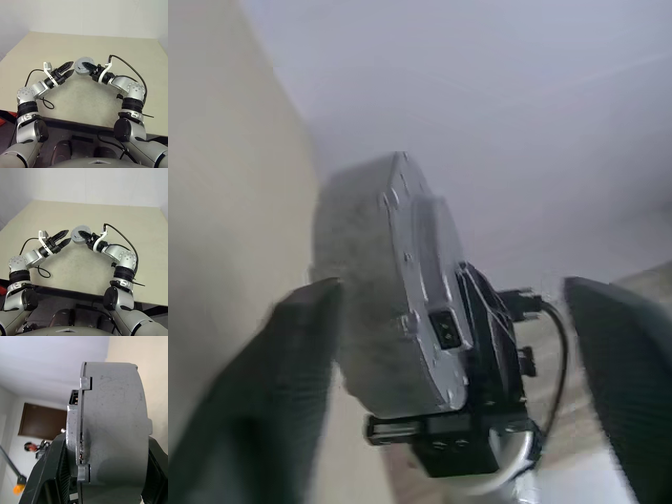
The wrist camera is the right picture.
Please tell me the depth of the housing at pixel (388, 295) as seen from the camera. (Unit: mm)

108mm

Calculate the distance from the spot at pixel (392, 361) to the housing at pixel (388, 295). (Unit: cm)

1.9cm

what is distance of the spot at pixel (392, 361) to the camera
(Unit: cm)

11.3cm

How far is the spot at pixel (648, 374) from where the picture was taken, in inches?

2.8in

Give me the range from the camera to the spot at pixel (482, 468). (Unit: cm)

20.1cm

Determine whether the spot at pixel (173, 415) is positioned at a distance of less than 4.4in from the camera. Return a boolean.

false

